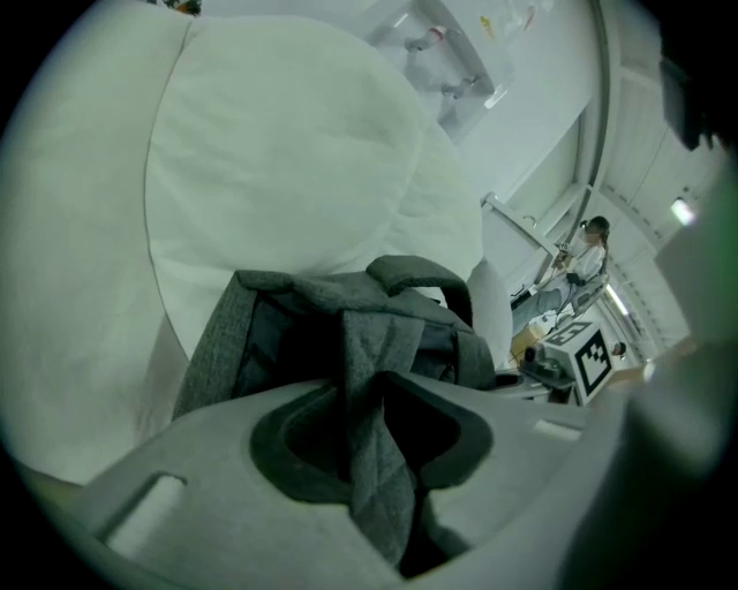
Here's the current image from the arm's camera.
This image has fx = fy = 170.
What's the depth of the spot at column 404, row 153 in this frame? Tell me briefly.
Close to 12.9 centimeters.
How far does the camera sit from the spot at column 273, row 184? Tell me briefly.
7.9 centimeters from the camera.
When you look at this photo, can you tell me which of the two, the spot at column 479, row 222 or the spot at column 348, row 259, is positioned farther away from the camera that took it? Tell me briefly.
It would be the spot at column 479, row 222.
